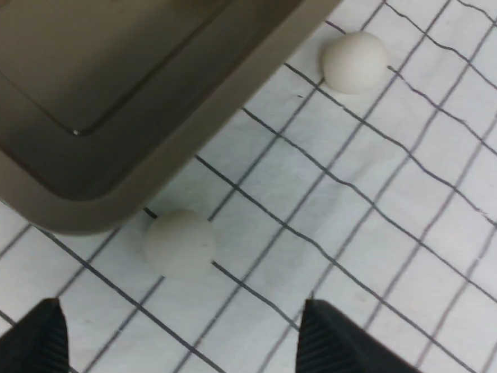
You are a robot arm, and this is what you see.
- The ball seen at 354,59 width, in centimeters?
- 4.2 cm
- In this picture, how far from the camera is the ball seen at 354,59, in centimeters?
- 32.2 cm
